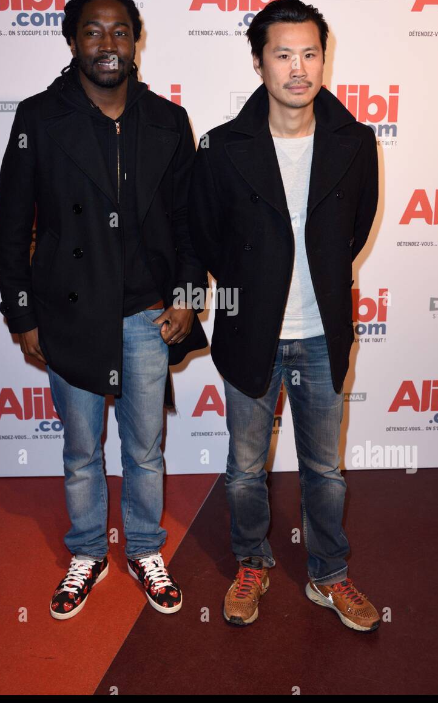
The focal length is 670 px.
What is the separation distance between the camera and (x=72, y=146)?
2.23 meters

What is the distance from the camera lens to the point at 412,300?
353cm

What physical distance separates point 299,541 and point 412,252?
62.0 inches

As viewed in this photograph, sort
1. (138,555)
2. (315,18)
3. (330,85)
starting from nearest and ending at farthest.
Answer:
(315,18) → (138,555) → (330,85)

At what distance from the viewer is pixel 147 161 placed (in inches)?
91.4

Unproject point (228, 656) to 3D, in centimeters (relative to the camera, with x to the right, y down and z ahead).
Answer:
(3, 105, 234)

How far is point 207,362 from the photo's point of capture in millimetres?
3562

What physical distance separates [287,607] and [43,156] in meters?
1.89

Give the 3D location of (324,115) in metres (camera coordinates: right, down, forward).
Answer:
(0.35, -0.79, 2.21)

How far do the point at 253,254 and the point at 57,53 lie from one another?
5.55ft

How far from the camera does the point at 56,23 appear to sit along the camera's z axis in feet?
10.1

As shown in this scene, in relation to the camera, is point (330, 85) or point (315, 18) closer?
point (315, 18)

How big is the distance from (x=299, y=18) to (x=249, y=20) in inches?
46.5

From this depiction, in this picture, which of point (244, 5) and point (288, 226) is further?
point (244, 5)

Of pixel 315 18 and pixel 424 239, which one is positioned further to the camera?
pixel 424 239

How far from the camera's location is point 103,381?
239 centimetres

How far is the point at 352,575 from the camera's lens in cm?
279

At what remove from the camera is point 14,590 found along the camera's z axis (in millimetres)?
2703

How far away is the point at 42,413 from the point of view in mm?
3595

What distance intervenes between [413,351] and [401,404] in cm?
30

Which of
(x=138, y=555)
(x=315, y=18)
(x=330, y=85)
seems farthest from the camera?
(x=330, y=85)

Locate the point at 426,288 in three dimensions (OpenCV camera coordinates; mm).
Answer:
(1091, -332, 3519)

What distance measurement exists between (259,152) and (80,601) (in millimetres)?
1794
